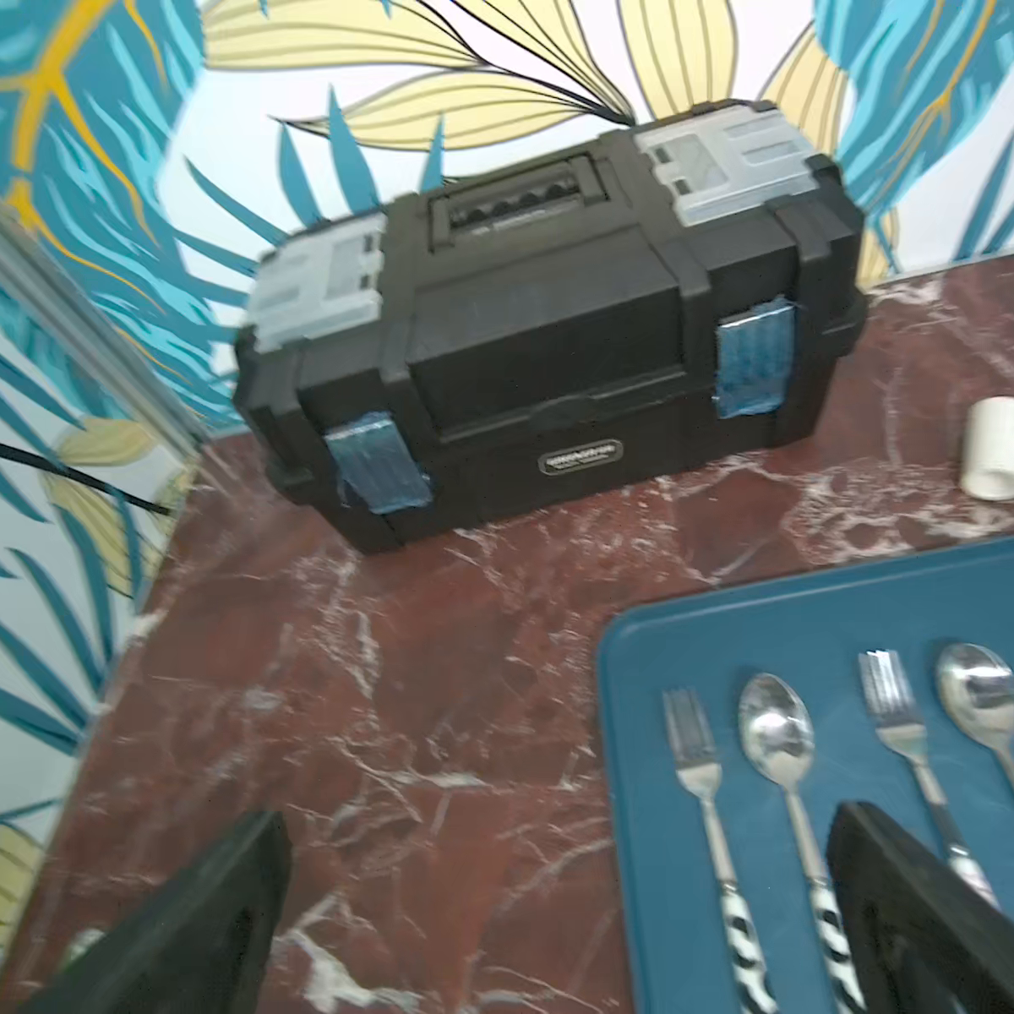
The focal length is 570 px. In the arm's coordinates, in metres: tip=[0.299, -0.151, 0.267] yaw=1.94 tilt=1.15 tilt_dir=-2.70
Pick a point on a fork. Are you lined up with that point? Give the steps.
Fork: pixel (684, 712)
Where the gripper would land if lowered straight down: (627, 934)
Gap right in the picture ≈ 0.042 m
Gap up in the picture ≈ 0.102 m
Picture right, in the arm's axes = (cos(yaw), sin(yaw)) = (cos(1.94), sin(1.94)) = (-0.361, 0.933)
Picture up, in the arm's axes = (-sin(yaw), cos(yaw)) = (-0.933, -0.361)
Move = gap right × picture right + gap up × picture up = 0.042 × (-0.361, 0.933) + 0.102 × (-0.933, -0.361) = (-0.110, 0.002) m
Target = tip + move = (0.299, -0.151) + (-0.110, 0.002) = (0.189, -0.149) m
Length of the move = √((-0.110)² + 0.002²) = 0.110 m
Lined up (within 0.02 m)? 0.110 ≥ 0.02, so no
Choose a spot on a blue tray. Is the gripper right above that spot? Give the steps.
Blue tray: pixel (989, 593)
Where the gripper would land if lowered straight down: (627, 934)
Gap right in the picture ≈ 0.238 m
Gap up in the picture ≈ 0.161 m
Picture right, in the arm's axes = (cos(yaw), sin(yaw)) = (cos(1.94), sin(1.94)) = (-0.361, 0.933)
Picture up, in the arm's axes = (-sin(yaw), cos(yaw)) = (-0.933, -0.361)
Move = gap right × picture right + gap up × picture up = 0.238 × (-0.361, 0.933) + 0.161 × (-0.933, -0.361) = (-0.236, 0.164) m
Target = tip + move = (0.299, -0.151) + (-0.236, 0.164) = (0.063, 0.013) m
Length of the move = √((-0.236)² + 0.164²) = 0.287 m
Lined up (within 0.02 m)? 0.287 ≥ 0.02, so no
